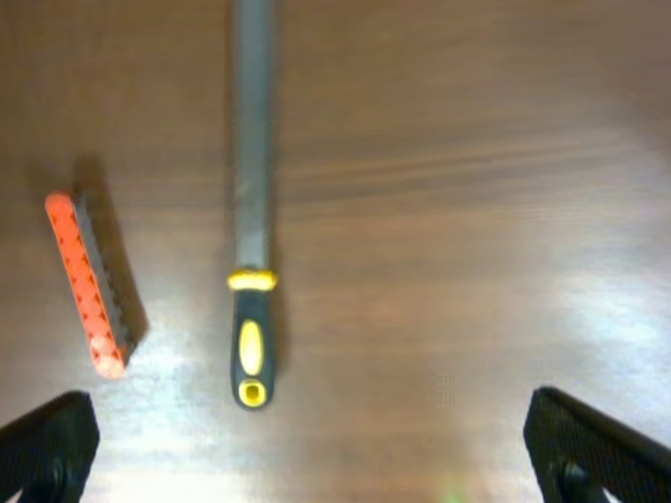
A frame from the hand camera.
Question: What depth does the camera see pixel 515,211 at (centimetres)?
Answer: 25.4 centimetres

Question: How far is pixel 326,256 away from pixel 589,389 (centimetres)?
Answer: 20.1 centimetres

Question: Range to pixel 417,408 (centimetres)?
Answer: 31.6 centimetres

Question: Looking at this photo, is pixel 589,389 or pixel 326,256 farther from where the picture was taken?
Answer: pixel 589,389

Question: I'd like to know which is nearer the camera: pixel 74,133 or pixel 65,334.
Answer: pixel 74,133

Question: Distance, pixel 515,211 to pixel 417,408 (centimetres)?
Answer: 15.1 centimetres

